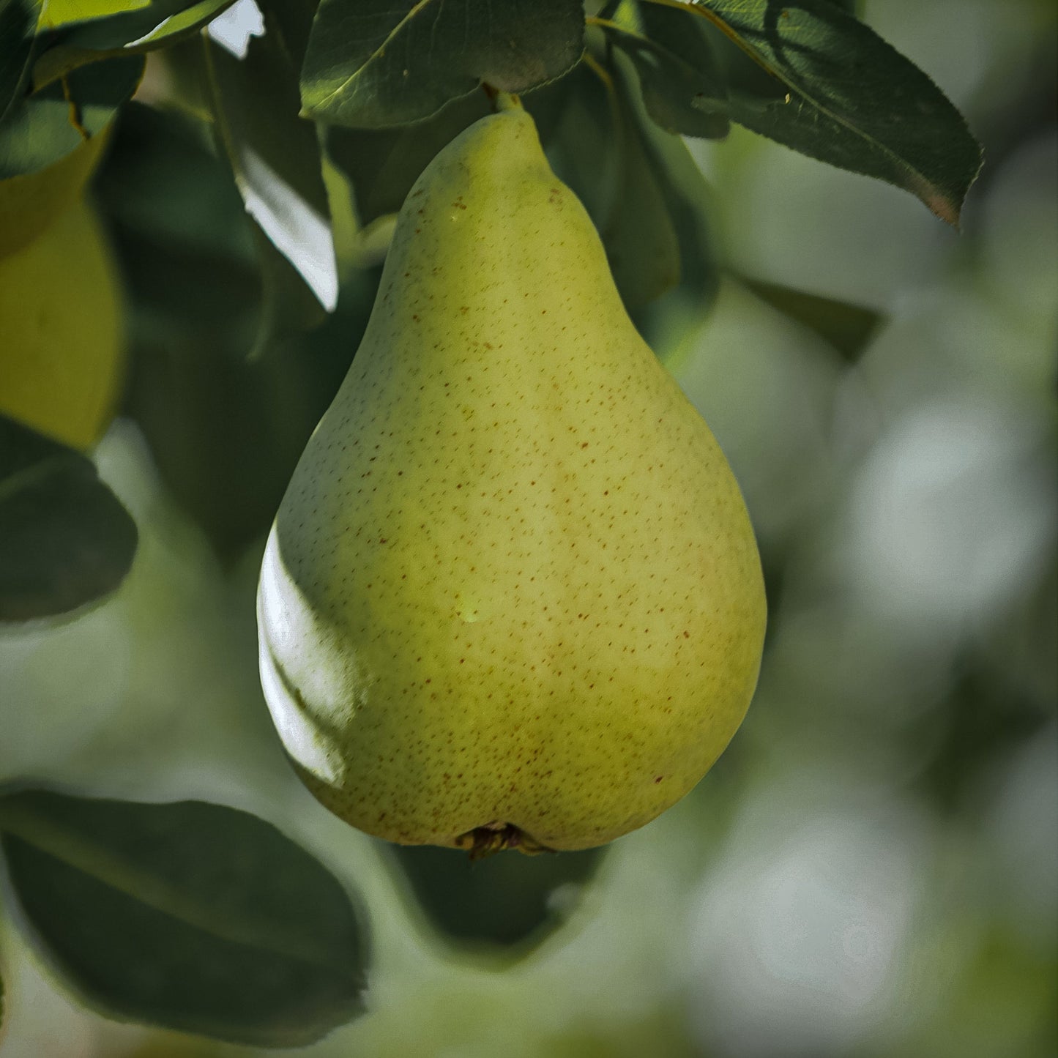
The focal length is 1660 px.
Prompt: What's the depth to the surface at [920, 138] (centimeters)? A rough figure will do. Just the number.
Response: 22

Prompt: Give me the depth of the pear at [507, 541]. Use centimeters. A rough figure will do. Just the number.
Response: 22

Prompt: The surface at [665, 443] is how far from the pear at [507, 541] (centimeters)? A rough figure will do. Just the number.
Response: 3

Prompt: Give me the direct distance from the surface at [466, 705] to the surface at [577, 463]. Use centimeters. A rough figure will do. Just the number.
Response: 4

